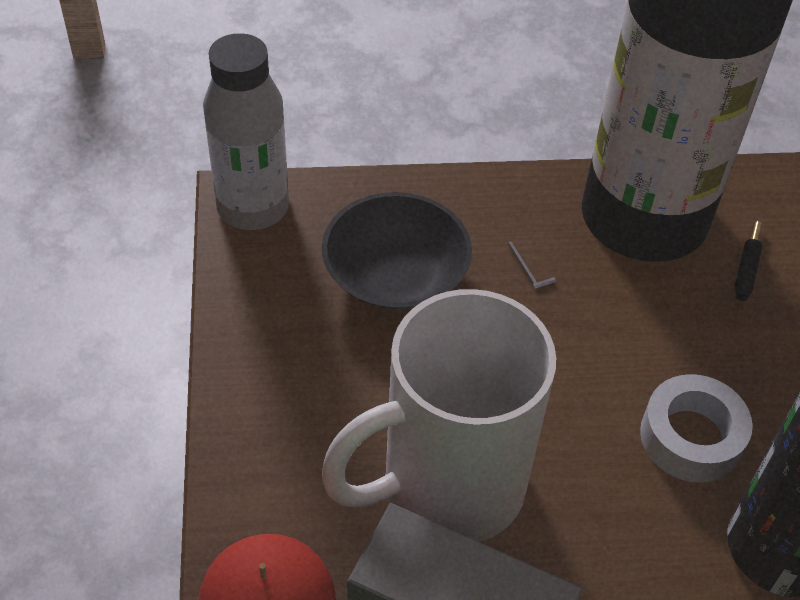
Operator: The mug at pixel [462, 377] vs the plug at pixel [748, 265]: is the first one farther from the camera?
Robot: No.
Operator: For this image, is the surface at [320, 585] less than 20cm away from the camera?
Robot: No.
Operator: Taking 120cm as the threshold, is the bowl at pixel [396, 249] beyond it from the camera?
Robot: No.
Operator: Distance of the surface at [636, 217] from the lens?
Robot: 65.4cm.
